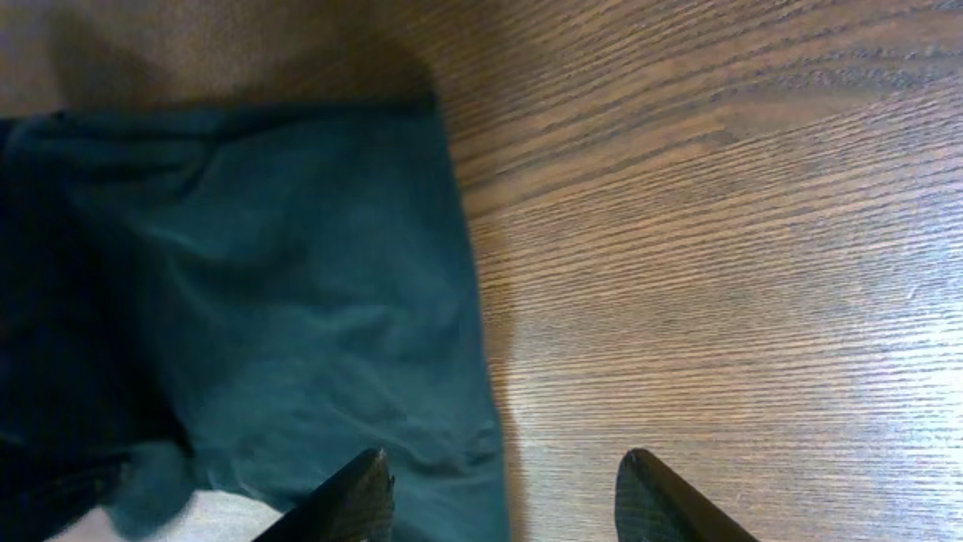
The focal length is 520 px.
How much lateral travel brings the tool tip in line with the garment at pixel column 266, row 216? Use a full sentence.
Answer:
To be in line with the garment at pixel column 266, row 216, the fingertips should slide 10.4 centimetres to the left.
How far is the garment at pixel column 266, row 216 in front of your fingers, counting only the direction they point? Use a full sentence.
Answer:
In the gripper's forward direction, the gap from the tips to the garment at pixel column 266, row 216 measures 14.2 centimetres.
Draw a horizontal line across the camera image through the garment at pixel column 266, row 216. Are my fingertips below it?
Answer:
Yes.
